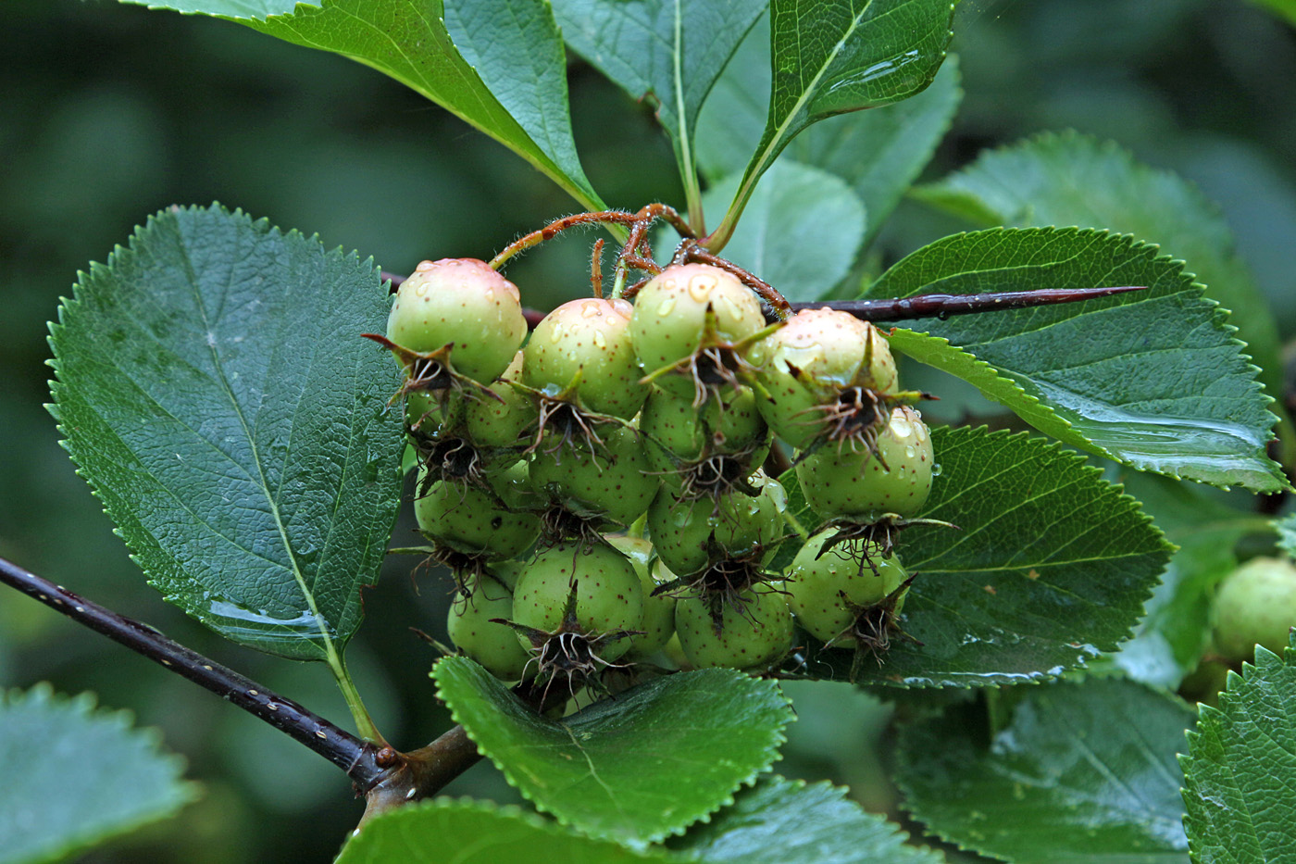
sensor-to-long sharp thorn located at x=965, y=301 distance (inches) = 6.4
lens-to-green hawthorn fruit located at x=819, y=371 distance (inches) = 5.6
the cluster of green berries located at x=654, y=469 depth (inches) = 6.0
